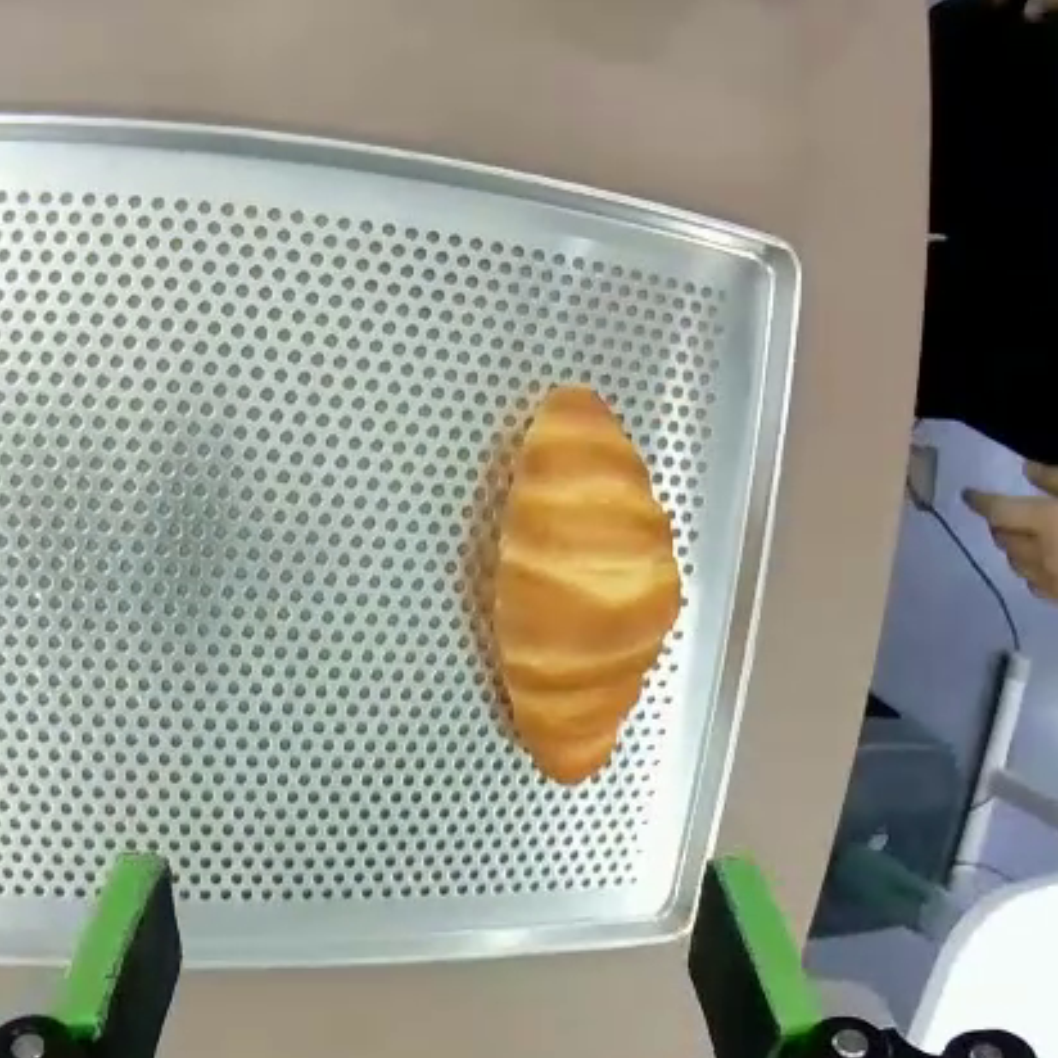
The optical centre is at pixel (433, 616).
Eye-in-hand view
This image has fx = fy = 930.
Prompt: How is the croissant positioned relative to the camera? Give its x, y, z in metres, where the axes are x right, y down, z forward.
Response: (0.052, -0.010, 0.307)

